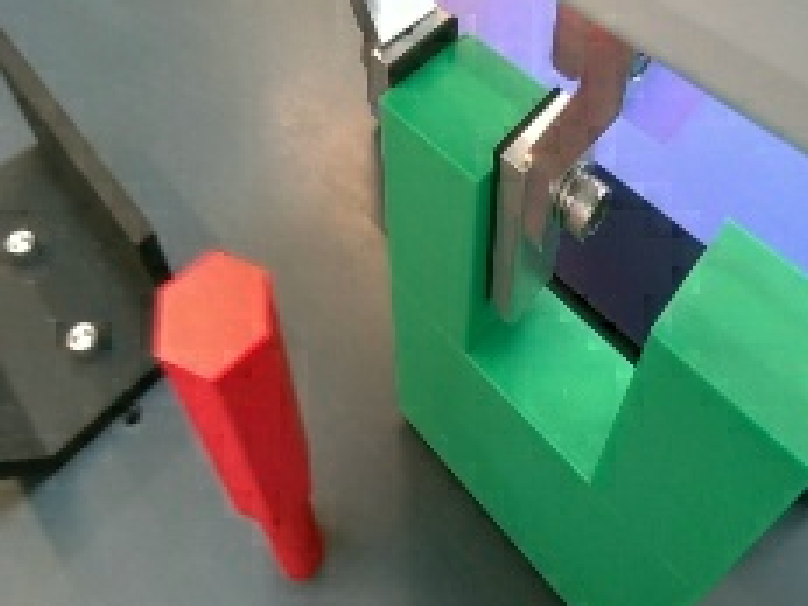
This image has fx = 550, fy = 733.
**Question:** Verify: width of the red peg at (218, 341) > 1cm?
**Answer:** yes

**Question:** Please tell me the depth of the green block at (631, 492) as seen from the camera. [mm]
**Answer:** 126mm

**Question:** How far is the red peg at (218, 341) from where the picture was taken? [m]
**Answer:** 0.098m

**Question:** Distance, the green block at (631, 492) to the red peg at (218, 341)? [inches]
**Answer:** 3.6in

